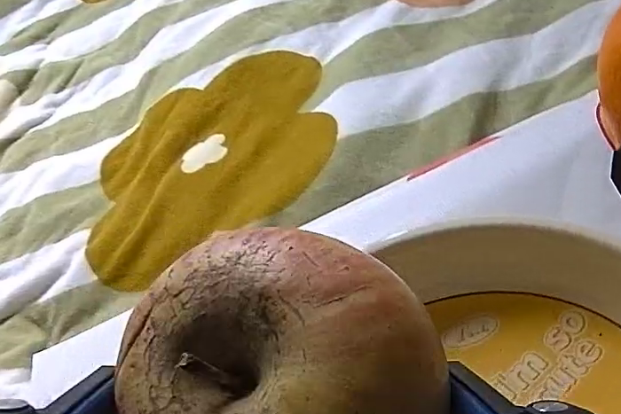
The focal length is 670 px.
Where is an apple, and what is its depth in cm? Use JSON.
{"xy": [283, 373], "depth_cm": 11.4}
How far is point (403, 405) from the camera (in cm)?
11.3
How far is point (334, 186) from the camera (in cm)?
55.1
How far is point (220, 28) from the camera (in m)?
0.770
